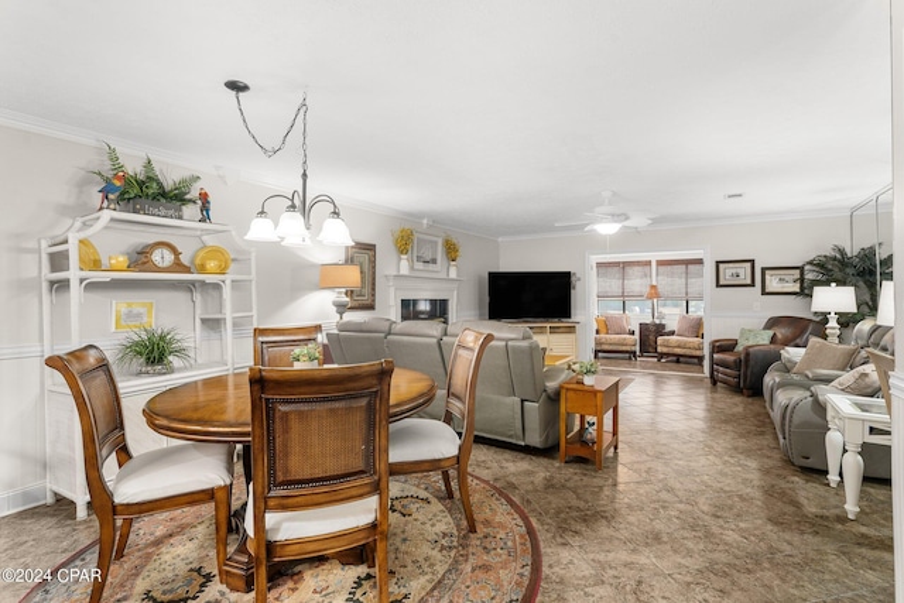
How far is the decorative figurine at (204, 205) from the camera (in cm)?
350.6
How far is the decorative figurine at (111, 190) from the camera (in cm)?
294.3
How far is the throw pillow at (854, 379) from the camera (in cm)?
300.2
